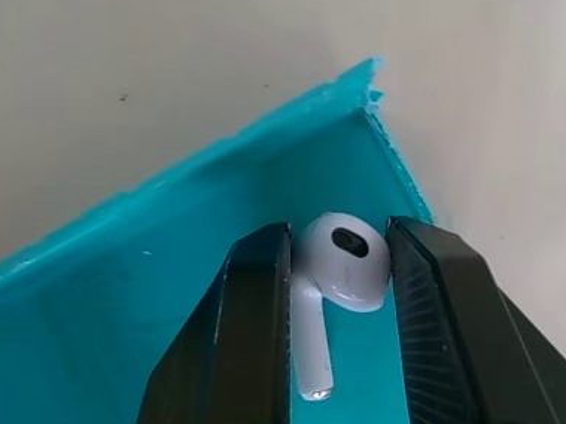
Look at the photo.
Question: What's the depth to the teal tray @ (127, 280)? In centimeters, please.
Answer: 11 centimeters

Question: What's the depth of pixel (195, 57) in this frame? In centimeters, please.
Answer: 11 centimeters

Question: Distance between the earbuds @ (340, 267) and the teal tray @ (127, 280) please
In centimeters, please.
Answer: 4 centimeters

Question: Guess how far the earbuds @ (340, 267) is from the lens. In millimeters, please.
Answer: 94 millimeters

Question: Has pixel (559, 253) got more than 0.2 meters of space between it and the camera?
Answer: no

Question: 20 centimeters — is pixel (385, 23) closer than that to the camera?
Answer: yes

